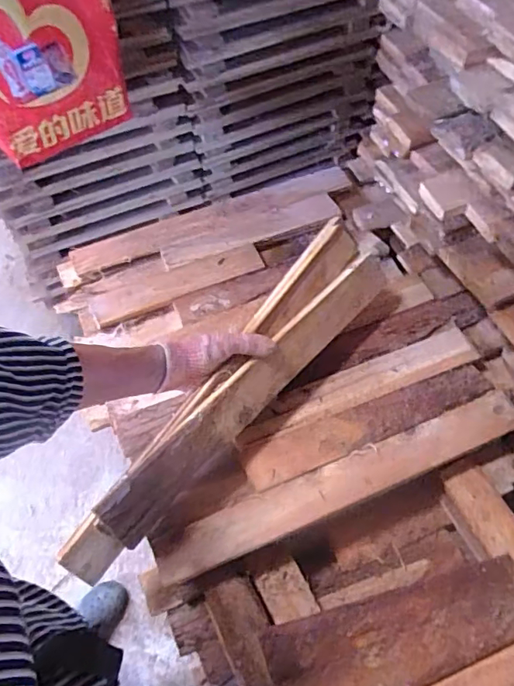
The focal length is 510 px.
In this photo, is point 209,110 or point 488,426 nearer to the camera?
point 488,426

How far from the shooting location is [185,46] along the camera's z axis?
1120 millimetres

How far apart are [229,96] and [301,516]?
1.032 meters

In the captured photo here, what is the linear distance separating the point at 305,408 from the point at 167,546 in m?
0.240

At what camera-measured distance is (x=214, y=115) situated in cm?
128.0

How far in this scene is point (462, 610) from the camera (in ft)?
1.810

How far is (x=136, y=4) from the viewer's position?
1.017 metres

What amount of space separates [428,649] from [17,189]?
1.231 metres

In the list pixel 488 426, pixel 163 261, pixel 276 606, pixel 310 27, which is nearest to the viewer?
pixel 276 606

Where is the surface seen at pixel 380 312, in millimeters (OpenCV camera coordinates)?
(181, -44, 762)

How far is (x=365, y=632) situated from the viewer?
0.546 metres

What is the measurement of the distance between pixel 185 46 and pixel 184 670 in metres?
1.400

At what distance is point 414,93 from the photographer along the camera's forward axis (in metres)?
0.697

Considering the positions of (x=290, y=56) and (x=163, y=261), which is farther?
(x=290, y=56)

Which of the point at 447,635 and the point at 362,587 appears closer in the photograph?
the point at 447,635

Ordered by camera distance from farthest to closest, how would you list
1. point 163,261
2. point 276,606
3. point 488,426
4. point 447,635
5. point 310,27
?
1. point 310,27
2. point 163,261
3. point 488,426
4. point 276,606
5. point 447,635

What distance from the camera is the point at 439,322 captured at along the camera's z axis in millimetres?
761

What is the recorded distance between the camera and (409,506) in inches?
27.11

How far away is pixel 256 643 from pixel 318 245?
0.499 m

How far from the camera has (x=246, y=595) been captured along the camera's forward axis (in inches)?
23.38

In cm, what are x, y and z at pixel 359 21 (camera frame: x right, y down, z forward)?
(23.9, -75.3, 122.5)

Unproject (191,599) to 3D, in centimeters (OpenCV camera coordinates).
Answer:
(-8.2, 32.0, 63.4)

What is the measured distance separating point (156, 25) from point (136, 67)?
0.289 feet
